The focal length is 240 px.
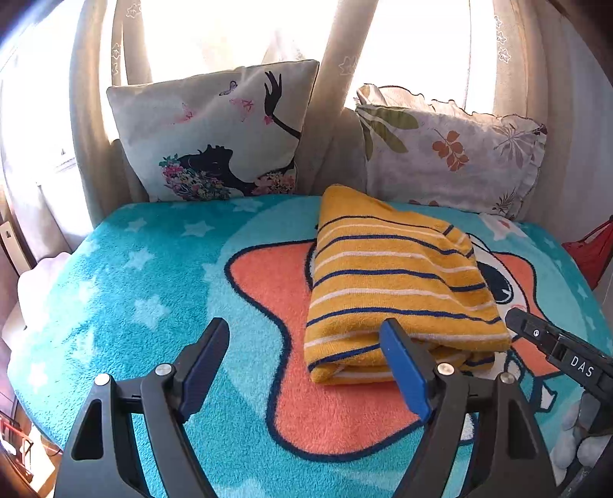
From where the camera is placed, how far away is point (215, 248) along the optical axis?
32.2 centimetres

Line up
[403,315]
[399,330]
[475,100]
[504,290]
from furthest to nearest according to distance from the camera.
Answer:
[475,100] → [504,290] → [403,315] → [399,330]

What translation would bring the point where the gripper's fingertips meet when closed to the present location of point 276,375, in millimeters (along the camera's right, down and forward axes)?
(-25, 71, 58)

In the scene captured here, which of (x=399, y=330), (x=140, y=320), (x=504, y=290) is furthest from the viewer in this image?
(x=504, y=290)

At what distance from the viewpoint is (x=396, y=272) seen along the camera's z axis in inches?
7.96

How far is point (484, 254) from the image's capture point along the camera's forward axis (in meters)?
0.321

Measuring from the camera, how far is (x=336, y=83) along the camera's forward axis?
327 mm

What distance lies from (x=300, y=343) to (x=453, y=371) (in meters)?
0.167

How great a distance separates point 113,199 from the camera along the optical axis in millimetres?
430

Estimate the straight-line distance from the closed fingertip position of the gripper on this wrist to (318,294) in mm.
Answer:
88

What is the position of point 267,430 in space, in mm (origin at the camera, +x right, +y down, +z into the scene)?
(-30, 138, 148)

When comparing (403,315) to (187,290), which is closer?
(403,315)

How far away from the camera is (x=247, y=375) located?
187 mm

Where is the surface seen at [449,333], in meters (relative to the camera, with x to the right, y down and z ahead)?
(0.118, 0.063, 0.159)

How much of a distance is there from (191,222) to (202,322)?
217mm

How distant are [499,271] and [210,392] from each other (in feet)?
1.419

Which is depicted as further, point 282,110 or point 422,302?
point 282,110

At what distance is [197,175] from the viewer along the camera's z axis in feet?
1.194

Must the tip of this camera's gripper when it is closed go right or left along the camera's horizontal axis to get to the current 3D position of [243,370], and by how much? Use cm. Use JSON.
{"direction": "left", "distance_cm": 5.5}

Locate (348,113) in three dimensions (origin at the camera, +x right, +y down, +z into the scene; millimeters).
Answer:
(83, -271, 381)

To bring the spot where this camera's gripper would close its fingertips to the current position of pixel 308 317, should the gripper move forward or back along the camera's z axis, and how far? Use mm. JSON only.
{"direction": "forward", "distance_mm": 81}

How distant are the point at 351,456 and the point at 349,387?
0.206 feet

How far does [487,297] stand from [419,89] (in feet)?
1.271

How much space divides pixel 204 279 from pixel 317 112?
0.342 metres

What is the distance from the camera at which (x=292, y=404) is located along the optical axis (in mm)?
168

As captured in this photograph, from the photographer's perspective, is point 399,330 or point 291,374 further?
point 291,374

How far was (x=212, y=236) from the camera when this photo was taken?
0.346 m
